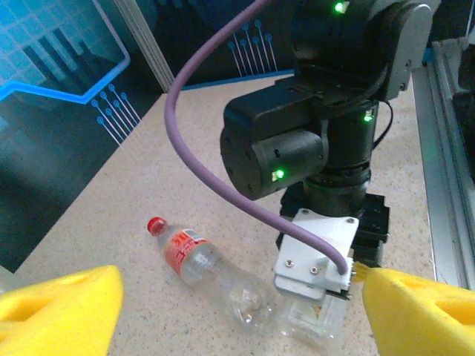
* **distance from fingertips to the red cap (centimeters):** 40
